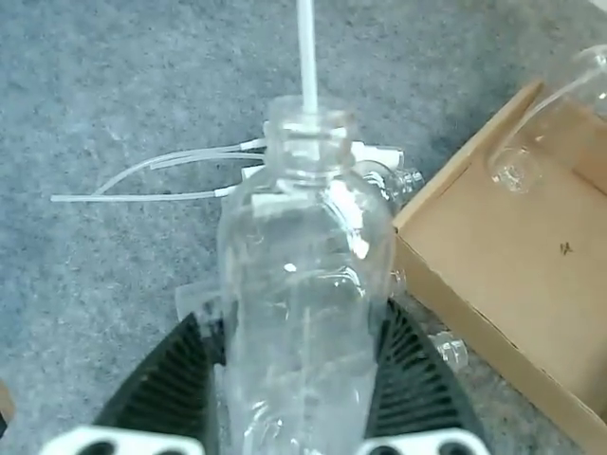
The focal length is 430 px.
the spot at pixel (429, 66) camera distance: 0.313 m
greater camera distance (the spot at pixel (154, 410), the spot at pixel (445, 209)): The spot at pixel (445, 209)
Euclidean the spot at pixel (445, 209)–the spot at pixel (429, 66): 0.117 m
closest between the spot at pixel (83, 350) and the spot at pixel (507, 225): The spot at pixel (83, 350)
